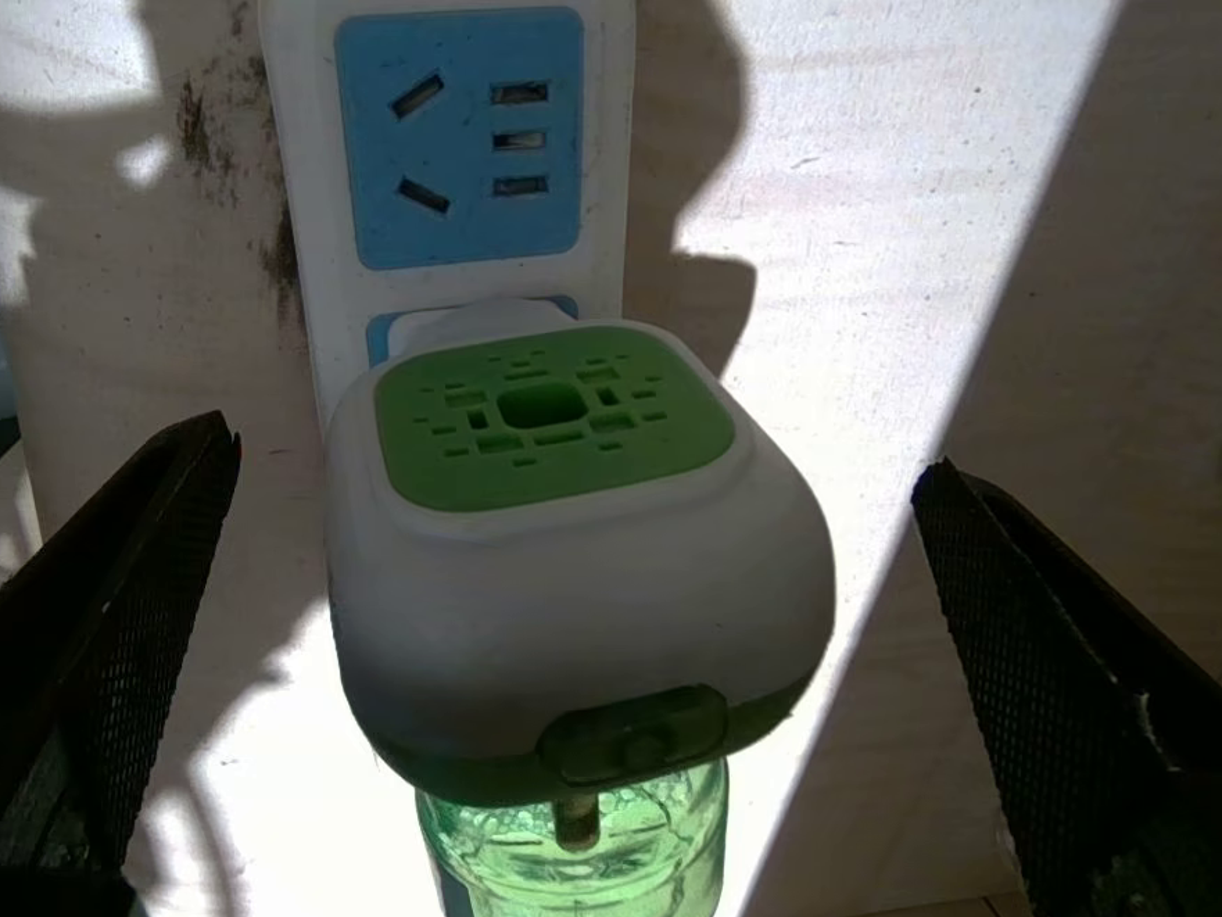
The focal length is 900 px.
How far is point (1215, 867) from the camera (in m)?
0.069
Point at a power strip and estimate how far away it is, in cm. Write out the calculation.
Pixel: (448, 99)
Edges: (291, 212), (624, 212)
Size in the image = 624 - 291 = 333 px
True size ≈ 5.0 cm
Depth = focal length × true size / size in the image = 900 × 5.0 / 333 = 13.5 cm
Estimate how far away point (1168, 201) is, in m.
0.190
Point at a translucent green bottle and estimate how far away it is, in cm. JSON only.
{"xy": [577, 896], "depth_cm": 11.8}
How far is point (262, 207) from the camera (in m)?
0.155
